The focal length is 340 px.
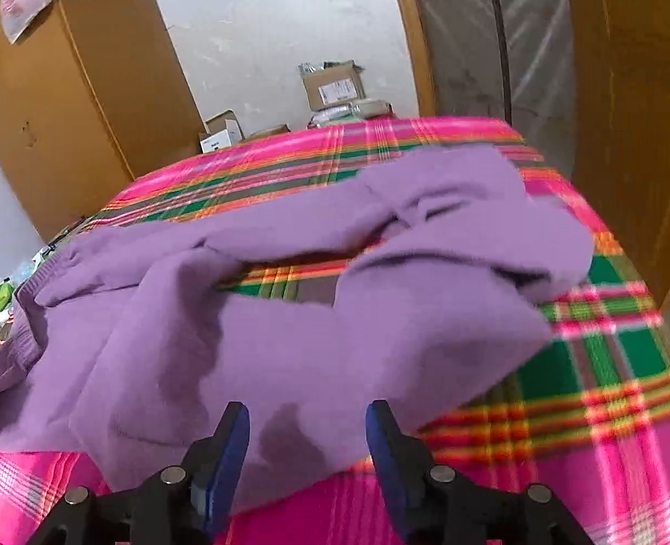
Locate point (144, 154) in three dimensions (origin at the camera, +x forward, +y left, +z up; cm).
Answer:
(104.5, 68.2, 46.2)

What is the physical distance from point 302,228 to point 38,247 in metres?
1.773

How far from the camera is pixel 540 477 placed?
11.1 cm

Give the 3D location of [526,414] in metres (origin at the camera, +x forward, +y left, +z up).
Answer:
(0.137, -0.097, -0.066)

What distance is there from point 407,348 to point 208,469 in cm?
10.3

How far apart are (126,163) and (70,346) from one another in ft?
3.189

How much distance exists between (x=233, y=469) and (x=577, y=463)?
153 mm

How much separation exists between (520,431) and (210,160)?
0.627 m

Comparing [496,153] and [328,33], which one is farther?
[328,33]

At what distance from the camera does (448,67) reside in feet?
4.302

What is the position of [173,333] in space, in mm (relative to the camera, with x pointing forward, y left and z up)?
(175, 92, -33)

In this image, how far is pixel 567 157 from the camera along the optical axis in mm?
1430

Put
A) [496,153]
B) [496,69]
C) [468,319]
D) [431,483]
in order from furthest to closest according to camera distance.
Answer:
[496,69] > [496,153] > [468,319] > [431,483]

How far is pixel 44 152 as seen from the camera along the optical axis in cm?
90.3

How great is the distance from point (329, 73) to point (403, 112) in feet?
1.107

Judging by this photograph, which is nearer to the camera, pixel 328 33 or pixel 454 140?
pixel 454 140

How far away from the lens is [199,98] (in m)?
1.326

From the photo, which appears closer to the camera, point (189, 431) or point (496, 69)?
point (189, 431)

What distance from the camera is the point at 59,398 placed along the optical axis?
192 mm

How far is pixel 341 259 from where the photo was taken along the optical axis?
0.841 feet

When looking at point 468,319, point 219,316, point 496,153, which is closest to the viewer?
point 468,319

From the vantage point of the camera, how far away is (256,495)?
12.7cm

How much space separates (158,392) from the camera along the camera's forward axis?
0.507 ft
